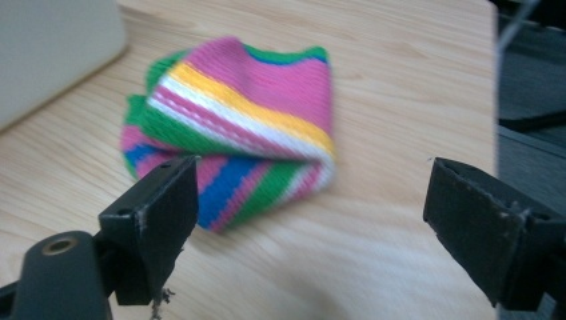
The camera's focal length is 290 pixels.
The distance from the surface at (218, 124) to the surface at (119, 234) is 96mm.
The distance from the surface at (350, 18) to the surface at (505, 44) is 1605mm.
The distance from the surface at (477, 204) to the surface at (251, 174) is 109mm.
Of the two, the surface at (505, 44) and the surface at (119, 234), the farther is the surface at (505, 44).
